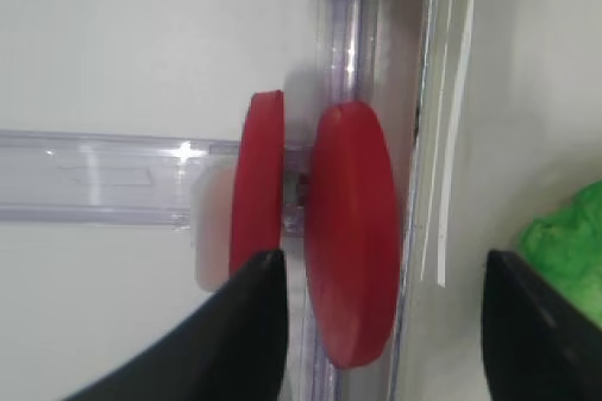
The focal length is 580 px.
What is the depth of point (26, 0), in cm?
20.2
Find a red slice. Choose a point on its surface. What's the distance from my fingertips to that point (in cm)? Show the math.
Where the fingertips would meet: at (387, 273), depth ≈ 12.1 cm
Red slice: at (352, 243), depth ≈ 15.6 cm
Ahead = object depth − fingertip depth = 15.6 − 12.1 = 3.5 cm
Right of the fingertips ≈ -0.9 cm
Down from the fingertips ≈ 0.0 cm
Distance = √(ahead² + right² + down²) = √(3.5² + (-0.9)² + 0.0²) = 3.6 cm
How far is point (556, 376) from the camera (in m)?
0.08
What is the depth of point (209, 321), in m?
0.09
